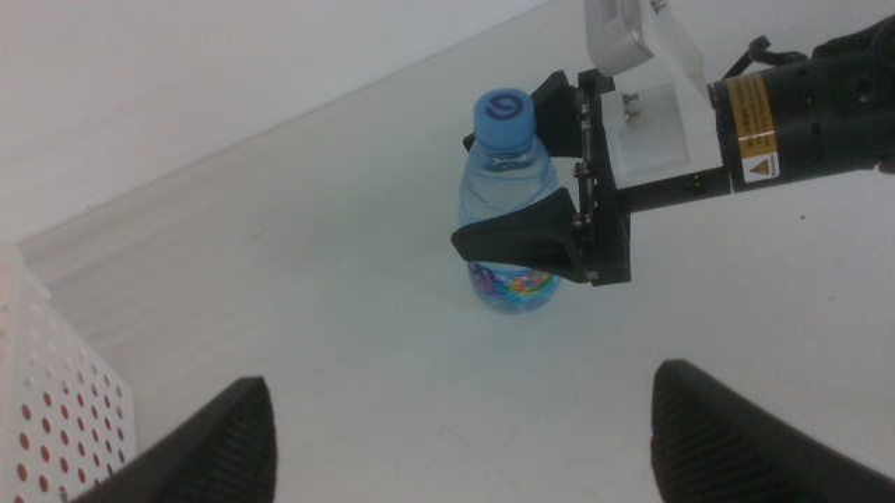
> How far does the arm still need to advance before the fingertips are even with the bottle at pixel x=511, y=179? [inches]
9.9 in
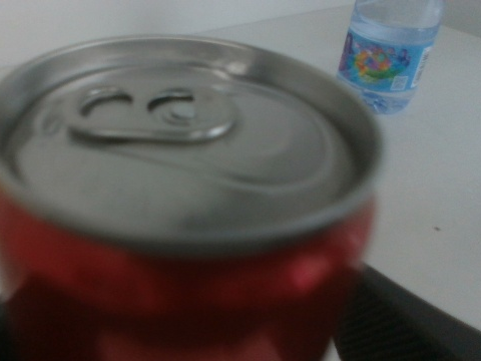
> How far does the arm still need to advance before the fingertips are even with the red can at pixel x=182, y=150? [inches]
8.0 in
